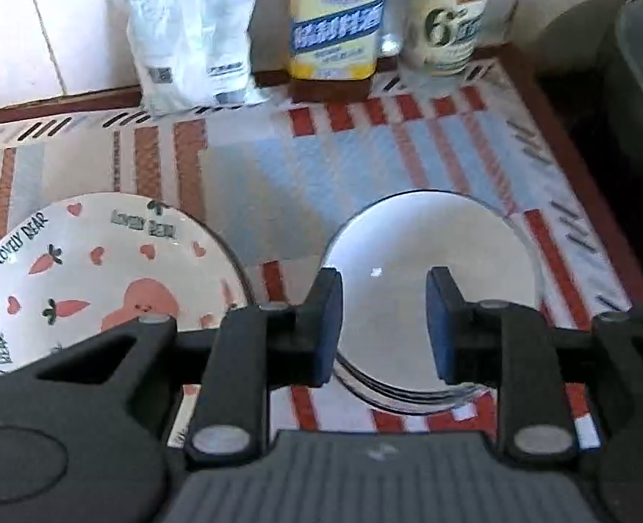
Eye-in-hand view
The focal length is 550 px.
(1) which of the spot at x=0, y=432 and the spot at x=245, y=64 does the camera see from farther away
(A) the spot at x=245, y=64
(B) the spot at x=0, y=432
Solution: A
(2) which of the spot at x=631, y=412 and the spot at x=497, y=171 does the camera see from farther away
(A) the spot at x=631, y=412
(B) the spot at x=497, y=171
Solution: B
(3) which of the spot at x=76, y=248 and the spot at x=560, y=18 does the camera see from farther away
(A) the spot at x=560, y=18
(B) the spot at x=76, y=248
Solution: A
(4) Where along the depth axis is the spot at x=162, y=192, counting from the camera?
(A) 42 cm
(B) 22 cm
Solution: A
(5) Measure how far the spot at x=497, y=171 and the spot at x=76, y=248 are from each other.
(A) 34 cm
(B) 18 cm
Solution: A
